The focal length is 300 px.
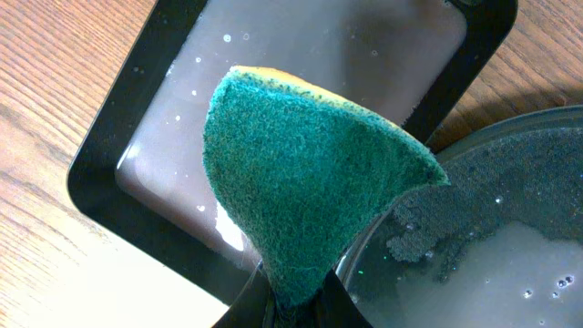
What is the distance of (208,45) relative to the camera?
220 millimetres

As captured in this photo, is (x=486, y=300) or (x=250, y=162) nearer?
(x=250, y=162)

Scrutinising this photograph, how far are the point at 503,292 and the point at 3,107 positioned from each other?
0.434m

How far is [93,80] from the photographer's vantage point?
0.232 m

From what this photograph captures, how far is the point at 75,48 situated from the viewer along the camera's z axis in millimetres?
228

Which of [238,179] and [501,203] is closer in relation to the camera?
[238,179]

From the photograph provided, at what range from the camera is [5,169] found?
247 millimetres

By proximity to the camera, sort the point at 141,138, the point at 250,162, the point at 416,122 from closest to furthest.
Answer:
the point at 250,162
the point at 416,122
the point at 141,138

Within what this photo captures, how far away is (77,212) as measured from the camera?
250mm

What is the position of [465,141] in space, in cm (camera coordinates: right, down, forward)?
(12.4, -1.6, 21.2)

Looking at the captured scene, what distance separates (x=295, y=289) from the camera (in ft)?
0.230

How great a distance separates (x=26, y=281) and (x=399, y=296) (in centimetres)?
32.8

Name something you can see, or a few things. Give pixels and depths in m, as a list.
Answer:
- small rectangular dark tray (109,173): 0.232 m

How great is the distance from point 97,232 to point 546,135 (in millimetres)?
365

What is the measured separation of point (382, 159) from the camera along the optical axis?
6.7cm

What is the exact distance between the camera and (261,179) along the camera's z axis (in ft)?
0.218

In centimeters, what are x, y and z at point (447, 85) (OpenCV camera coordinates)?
(10.5, -5.4, 20.0)

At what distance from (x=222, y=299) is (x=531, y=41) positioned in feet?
0.948
